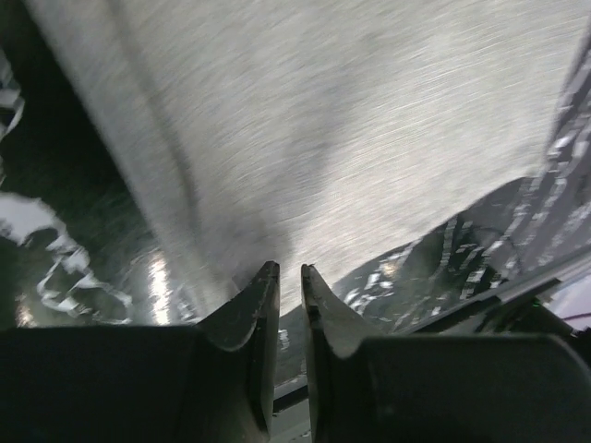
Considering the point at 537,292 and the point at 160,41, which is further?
the point at 537,292

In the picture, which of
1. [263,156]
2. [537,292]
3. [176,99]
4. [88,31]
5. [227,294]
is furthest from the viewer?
[537,292]

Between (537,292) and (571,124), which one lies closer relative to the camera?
(571,124)

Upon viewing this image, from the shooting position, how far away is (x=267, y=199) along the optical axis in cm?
15.4

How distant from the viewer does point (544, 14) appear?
0.17m

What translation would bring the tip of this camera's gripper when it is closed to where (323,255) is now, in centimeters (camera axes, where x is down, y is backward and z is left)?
(-0.3, -4.8, -1.7)

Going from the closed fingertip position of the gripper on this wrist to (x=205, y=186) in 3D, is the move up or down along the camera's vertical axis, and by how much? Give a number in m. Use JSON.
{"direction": "up", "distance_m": 0.034}

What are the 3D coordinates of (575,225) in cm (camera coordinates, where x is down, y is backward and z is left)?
(0.1, -44.2, -34.7)

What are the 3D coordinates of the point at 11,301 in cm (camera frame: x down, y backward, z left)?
(2.6, -12.1, 9.7)

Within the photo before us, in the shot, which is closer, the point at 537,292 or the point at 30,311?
the point at 30,311

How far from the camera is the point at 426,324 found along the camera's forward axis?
36.3 centimetres

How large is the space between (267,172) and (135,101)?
0.182 feet

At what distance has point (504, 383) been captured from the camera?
3.1 cm

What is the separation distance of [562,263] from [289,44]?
584mm

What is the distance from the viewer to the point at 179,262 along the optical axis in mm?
150

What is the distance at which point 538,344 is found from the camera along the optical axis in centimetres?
3.3

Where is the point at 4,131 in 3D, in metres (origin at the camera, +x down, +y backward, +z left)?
(-0.025, -0.093, 0.077)

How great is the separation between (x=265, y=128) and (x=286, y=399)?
0.24 metres

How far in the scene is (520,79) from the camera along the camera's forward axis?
0.19 m

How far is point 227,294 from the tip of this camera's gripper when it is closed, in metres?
0.05

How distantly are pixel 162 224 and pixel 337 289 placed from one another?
12.8cm

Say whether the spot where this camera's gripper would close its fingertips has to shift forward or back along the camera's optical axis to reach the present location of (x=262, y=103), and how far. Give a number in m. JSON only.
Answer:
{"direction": "back", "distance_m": 0.023}

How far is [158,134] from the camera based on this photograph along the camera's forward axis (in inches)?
4.52

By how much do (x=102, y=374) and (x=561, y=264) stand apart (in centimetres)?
64.8

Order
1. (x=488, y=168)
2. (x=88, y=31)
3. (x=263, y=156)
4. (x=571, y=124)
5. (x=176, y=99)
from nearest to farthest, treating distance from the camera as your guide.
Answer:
(x=88, y=31)
(x=176, y=99)
(x=263, y=156)
(x=488, y=168)
(x=571, y=124)

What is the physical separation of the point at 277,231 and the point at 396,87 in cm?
8.2

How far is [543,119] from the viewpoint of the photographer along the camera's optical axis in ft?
0.76
